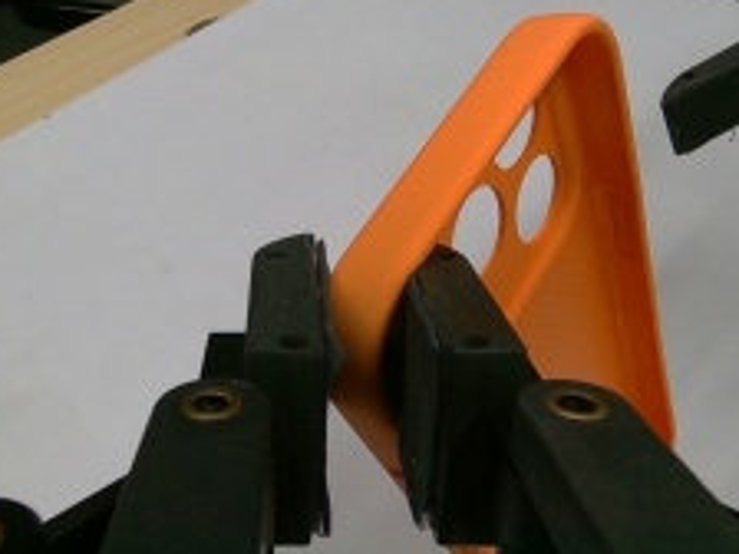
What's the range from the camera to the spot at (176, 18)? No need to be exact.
51 centimetres
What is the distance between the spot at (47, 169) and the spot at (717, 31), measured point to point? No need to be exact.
43 centimetres
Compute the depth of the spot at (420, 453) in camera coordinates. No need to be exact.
9 centimetres
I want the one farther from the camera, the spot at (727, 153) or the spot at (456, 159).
the spot at (727, 153)
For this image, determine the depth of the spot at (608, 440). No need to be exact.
7 centimetres
